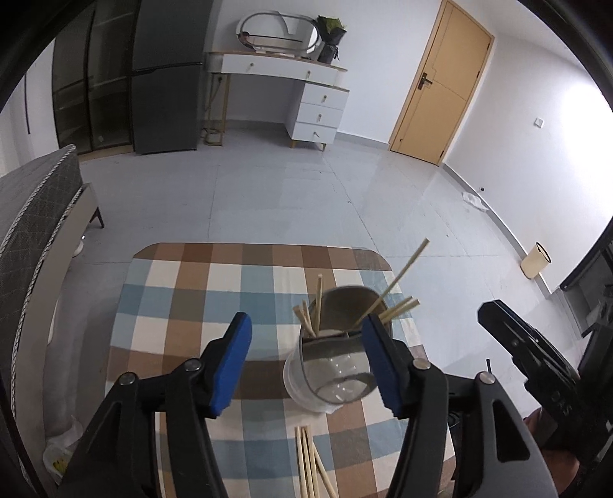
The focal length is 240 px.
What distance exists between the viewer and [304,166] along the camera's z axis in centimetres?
152.0

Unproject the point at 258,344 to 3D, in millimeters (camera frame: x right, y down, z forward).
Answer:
(-74, 132, 354)

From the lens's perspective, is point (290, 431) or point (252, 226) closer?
point (290, 431)

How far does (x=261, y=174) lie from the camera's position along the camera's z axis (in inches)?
52.45

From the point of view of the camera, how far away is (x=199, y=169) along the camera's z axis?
49.01 inches

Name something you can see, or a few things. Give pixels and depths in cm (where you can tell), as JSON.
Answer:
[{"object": "grey bed", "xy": [31, 215]}, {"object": "chequered table", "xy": [172, 307], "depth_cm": 35.3}, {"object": "dark fridge", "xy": [165, 77]}, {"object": "small bin", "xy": [536, 261]}, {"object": "white dressing table", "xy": [307, 92], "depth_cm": 130.2}, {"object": "wooden door", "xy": [441, 88], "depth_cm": 171.2}]

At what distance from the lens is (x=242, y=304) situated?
0.393 metres

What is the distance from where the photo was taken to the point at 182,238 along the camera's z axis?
890 mm

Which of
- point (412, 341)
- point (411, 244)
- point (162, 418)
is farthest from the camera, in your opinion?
point (411, 244)

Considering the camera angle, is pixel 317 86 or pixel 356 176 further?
pixel 356 176

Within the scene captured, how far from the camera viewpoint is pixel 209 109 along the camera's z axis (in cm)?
147.9

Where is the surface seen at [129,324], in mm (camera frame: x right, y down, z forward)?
(-298, 107, 307)

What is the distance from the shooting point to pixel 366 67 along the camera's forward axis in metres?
1.526

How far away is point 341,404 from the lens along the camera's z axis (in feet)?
0.742

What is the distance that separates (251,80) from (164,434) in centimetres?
215.3

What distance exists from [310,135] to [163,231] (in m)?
1.254

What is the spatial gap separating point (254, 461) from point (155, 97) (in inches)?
67.66

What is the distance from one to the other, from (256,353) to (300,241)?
0.729m
